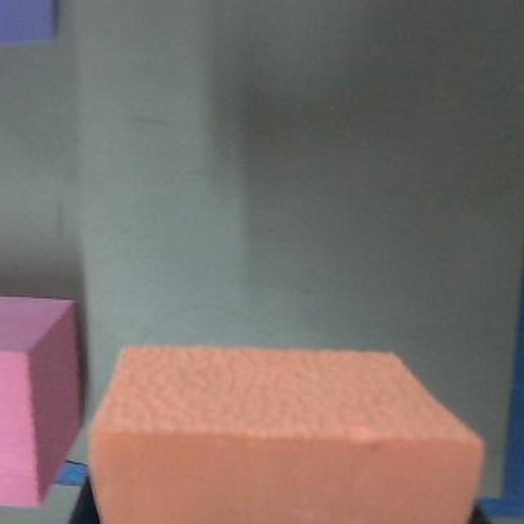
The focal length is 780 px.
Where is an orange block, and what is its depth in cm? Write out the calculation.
Pixel: (284, 493)
Edges: (101, 517), (468, 517)
Size in the image = 468 - 101 = 367 px
Real size ≈ 5.5 cm
Depth = focal length * real size / size in the image = 780 * 5.5 / 367 = 11.7 cm
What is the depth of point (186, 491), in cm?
11.7
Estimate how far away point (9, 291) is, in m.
0.316
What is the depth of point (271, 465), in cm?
11.6
